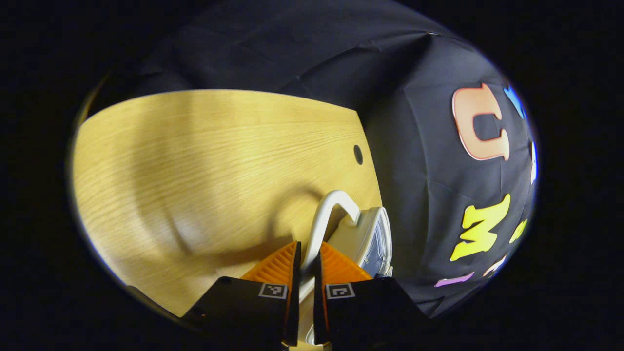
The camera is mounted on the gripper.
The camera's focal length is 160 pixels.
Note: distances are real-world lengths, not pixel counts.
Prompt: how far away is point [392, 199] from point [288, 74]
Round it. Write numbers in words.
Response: fifty-six centimetres

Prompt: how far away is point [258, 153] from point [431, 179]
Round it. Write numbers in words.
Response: forty-nine centimetres

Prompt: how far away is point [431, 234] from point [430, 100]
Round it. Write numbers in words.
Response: fifty-three centimetres

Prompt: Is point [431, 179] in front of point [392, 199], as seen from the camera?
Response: yes

